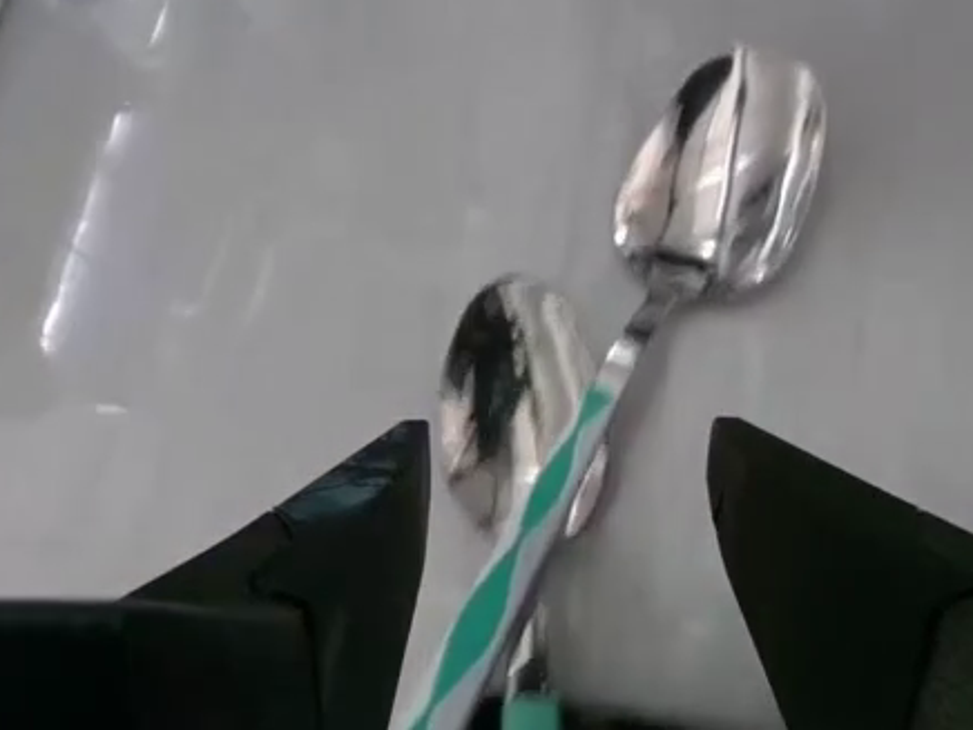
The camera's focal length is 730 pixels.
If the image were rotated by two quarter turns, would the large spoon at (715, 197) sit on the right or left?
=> left
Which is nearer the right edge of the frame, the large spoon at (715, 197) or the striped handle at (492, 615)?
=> the large spoon
